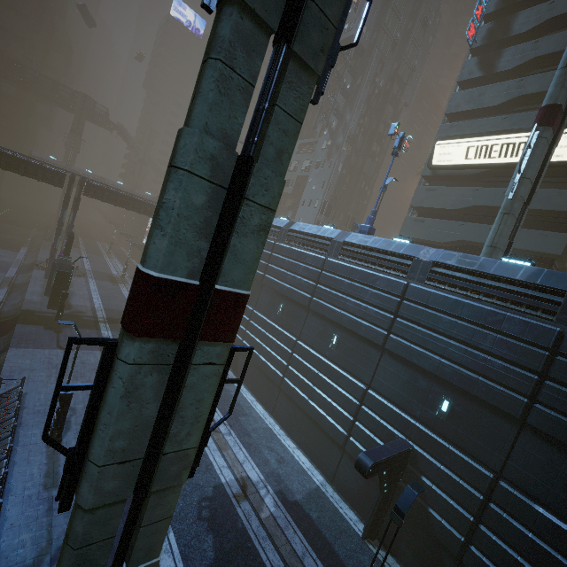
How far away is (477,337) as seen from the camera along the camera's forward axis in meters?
11.8

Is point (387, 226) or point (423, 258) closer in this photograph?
point (423, 258)

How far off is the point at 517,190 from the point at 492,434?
37.7ft

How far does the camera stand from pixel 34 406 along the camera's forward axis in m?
14.2

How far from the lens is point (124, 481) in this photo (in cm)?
546

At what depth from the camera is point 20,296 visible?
26.7 metres

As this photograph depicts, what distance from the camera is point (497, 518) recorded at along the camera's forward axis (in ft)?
34.0

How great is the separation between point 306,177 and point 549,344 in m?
41.1

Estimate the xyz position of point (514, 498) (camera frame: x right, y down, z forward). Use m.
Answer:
(8.25, 7.68, 10.13)

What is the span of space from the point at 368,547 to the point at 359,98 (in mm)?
46697

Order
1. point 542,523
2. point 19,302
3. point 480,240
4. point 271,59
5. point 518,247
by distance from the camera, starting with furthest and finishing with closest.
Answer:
point 19,302, point 480,240, point 518,247, point 542,523, point 271,59

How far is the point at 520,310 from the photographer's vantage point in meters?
11.5

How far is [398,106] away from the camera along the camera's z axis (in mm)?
47188

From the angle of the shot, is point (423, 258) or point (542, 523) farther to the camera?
point (423, 258)

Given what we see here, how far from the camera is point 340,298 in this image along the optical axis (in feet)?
57.4

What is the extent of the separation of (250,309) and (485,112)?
26973mm

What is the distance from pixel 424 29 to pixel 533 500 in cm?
5902

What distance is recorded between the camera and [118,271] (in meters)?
45.2

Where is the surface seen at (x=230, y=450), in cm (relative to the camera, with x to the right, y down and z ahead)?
(-293, 927, 1574)

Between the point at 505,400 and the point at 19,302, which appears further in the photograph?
the point at 19,302

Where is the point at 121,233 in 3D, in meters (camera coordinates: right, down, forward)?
(-32.04, -9.92, 56.19)

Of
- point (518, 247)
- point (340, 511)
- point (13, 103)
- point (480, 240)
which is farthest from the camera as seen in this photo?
point (13, 103)

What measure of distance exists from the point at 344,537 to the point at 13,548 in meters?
12.3
